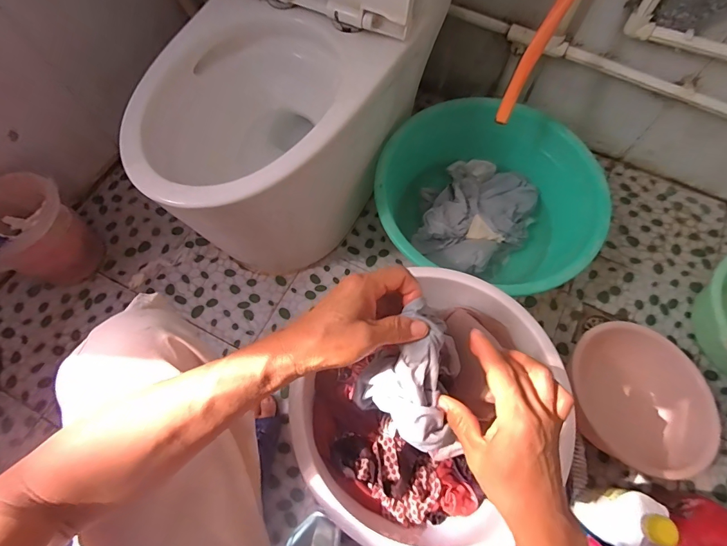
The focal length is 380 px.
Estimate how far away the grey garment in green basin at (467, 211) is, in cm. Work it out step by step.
Opposite edges: (421, 193), (533, 221)
True span ≈ 27.8 cm
Span in the image = √((533 − 421)² + (221 − 193)²) = 115 px
Distance = focal length × true span ÷ span in the image = 380 × 27.8 ÷ 115 = 91.9 cm
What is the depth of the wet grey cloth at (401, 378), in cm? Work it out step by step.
Opposite edges: (420, 297), (421, 452)
True span ≈ 14.5 cm
Span in the image = √((421 − 420)² + (452 − 297)²) = 155 px
Distance = focal length × true span ÷ span in the image = 380 × 14.5 ÷ 155 = 35.5 cm
